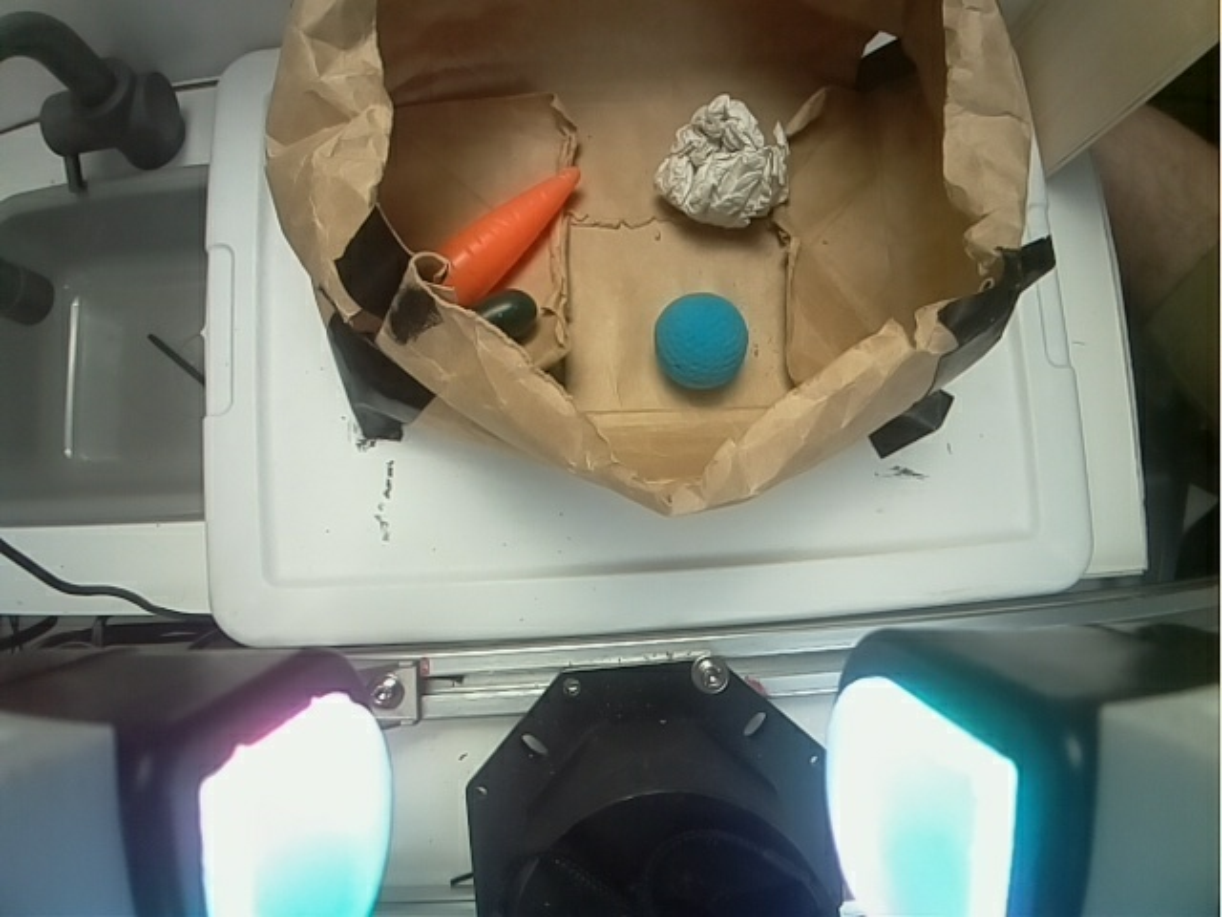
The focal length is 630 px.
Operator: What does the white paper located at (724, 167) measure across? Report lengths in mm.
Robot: I'd say 55mm.
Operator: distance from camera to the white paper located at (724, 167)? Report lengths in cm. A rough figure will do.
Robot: Somewhere near 26cm.
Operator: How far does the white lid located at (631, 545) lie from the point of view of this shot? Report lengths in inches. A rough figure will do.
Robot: About 11in.
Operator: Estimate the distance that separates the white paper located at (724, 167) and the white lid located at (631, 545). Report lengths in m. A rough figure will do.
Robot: Approximately 0.17m.
